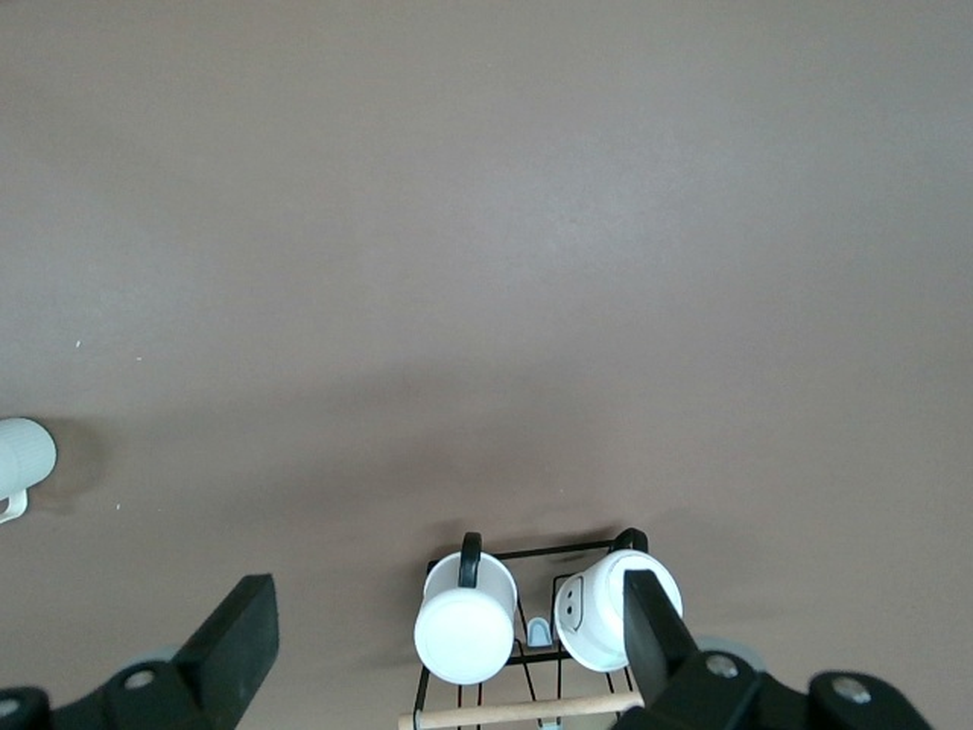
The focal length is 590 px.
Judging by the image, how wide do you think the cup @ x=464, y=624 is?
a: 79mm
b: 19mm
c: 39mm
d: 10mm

a

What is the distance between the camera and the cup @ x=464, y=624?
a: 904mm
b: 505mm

b

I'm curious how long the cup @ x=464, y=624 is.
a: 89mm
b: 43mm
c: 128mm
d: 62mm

c

